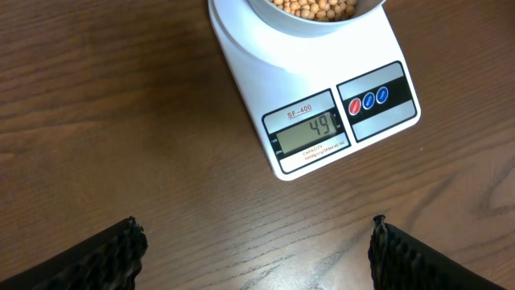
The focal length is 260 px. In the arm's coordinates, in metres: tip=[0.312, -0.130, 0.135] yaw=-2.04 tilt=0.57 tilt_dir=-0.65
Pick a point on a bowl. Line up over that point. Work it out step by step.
Bowl: pixel (301, 27)
Where the gripper would land: (239, 198)
Gap right in the image ~ 0.035 m
Gap up in the image ~ 0.120 m
Image right, in the arm's axes = (cos(yaw), sin(yaw)) = (cos(-2.04), sin(-2.04)) = (-0.452, -0.892)
Image up, in the arm's axes = (-sin(yaw), cos(yaw)) = (0.892, -0.452)
Move = gap right * image right + gap up * image up = 0.035 * (-0.452, -0.892) + 0.120 * (0.892, -0.452) = (0.091, -0.085) m
New position = tip + move = (0.312, -0.130) + (0.091, -0.085) = (0.403, -0.215) m
Length of the move = sqrt(0.091**2 + (-0.085)**2) = 0.125 m
Lined up already (within 0.02 m)? 0.125 >= 0.02, so no
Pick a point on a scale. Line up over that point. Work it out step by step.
Scale: pixel (326, 84)
Where the gripper would land: (239, 198)
Gap right in the image ~ 0.072 m
Gap up in the image ~ 0.101 m
Image right, in the arm's axes = (cos(yaw), sin(yaw)) = (cos(-2.04), sin(-2.04)) = (-0.452, -0.892)
Image up, in the arm's axes = (-sin(yaw), cos(yaw)) = (0.892, -0.452)
Move = gap right * image right + gap up * image up = 0.072 * (-0.452, -0.892) + 0.101 * (0.892, -0.452) = (0.058, -0.110) m
New position = tip + move = (0.312, -0.130) + (0.058, -0.110) = (0.370, -0.240) m
Length of the move = sqrt(0.058**2 + (-0.110)**2) = 0.124 m
Lined up already (within 0.02 m)? 0.124 >= 0.02, so no
